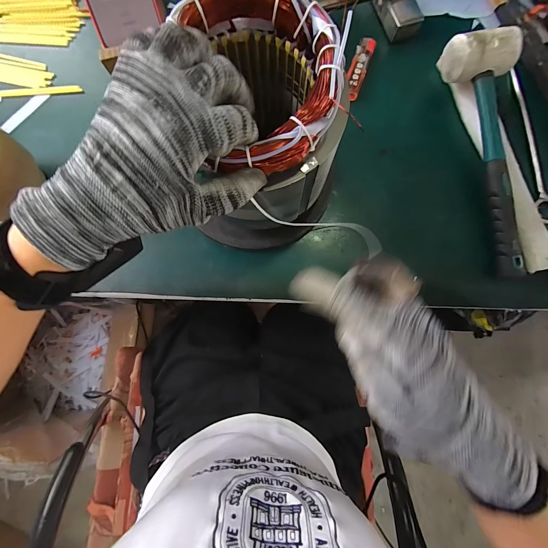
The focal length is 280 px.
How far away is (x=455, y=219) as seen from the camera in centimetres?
34.5

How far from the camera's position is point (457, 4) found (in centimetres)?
39.1

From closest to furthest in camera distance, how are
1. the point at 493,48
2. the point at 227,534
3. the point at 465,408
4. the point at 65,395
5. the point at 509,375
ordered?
1. the point at 465,408
2. the point at 227,534
3. the point at 493,48
4. the point at 65,395
5. the point at 509,375

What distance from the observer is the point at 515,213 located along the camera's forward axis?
13.29 inches

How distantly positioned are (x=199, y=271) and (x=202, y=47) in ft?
0.762

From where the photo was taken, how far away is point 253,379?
17.57 inches

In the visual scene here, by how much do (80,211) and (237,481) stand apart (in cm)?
23.4

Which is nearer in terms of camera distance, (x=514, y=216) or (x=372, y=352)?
(x=372, y=352)

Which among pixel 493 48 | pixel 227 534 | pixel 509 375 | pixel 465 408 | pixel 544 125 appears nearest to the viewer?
pixel 465 408

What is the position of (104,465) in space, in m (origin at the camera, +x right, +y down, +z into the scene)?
(-0.322, 0.365, 0.538)

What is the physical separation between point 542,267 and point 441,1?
1.259 feet

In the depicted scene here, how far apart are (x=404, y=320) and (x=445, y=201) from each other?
25.5cm

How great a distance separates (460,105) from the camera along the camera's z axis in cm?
37.1

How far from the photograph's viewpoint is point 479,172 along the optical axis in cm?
33.8

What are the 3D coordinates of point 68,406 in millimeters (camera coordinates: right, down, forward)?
(-616, 397, 847)

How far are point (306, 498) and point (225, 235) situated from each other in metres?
0.268

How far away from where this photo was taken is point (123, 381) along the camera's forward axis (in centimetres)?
55.1

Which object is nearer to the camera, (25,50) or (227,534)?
(227,534)

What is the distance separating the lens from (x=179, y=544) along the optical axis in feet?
0.610

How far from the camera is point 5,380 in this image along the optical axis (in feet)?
0.722

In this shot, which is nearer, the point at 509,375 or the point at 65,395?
the point at 65,395

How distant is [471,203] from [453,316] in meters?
0.596

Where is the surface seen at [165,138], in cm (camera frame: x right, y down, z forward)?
(-5.7, -7.2, 15.0)
